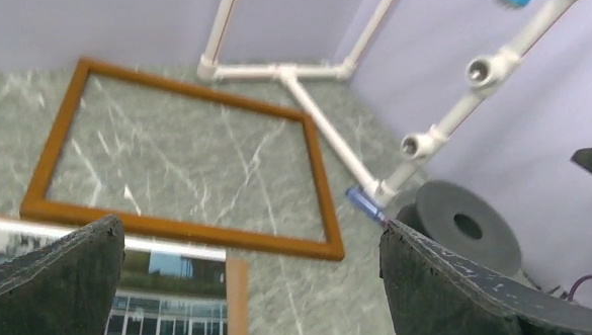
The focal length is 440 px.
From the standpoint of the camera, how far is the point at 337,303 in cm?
60.7

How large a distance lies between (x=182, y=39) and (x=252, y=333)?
0.56 meters

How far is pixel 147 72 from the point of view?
0.80 m

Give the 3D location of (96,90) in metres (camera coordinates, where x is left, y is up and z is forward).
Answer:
(0.333, 0.128, 0.709)

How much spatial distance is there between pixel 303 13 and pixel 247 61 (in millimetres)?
159

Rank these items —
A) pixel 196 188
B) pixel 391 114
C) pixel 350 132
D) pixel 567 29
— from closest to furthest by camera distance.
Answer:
1. pixel 196 188
2. pixel 567 29
3. pixel 350 132
4. pixel 391 114

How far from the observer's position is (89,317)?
0.379 feet

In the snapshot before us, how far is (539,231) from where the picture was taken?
0.84 meters

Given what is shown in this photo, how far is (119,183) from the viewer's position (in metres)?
0.60

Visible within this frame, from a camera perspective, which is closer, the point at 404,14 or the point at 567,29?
the point at 567,29

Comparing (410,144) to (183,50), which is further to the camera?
(183,50)

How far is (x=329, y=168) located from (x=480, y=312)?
0.73 m

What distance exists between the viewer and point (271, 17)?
916mm

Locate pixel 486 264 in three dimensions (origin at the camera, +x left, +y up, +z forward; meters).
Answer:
(-0.293, -0.150, 0.690)

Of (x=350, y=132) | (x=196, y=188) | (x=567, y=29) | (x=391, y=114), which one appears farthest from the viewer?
(x=391, y=114)

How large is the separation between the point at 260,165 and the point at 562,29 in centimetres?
55.6

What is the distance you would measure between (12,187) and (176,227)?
0.21m

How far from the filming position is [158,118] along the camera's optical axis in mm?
722

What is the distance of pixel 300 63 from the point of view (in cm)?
106.6

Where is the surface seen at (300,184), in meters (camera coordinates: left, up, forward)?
(-0.006, -0.030, 0.751)

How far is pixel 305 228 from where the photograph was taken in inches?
26.91

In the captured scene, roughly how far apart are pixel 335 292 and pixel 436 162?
473 millimetres

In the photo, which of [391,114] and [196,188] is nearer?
[196,188]
